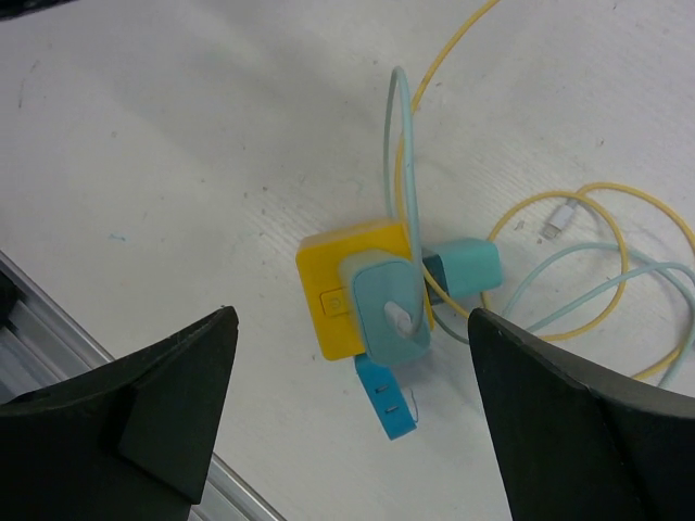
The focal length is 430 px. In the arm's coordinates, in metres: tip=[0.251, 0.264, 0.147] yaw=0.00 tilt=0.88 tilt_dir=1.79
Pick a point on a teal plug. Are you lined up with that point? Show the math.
Teal plug: pixel (380, 279)
Where the gripper would land if it went straight down: (372, 308)
Offset right in the image ≈ 0.004 m
Offset up in the image ≈ 0.012 m
Image right, in the arm's axes = (cos(yaw), sin(yaw)) = (cos(0.00), sin(0.00)) = (1.000, 0.000)
Image up, in the arm's axes = (-sin(yaw), cos(yaw)) = (0.000, 1.000)
Move = offset right · image right + offset up · image up = 0.004 · (1.000, 0.000) + 0.012 · (0.000, 1.000) = (0.004, 0.012) m
New position = tip + move = (0.251, 0.264) + (0.004, 0.012) = (0.255, 0.276) m
Distance to move = √(0.004² + 0.012²) = 0.013 m
Lined up (within 0.02 m)? 0.013 < 0.02, so yes
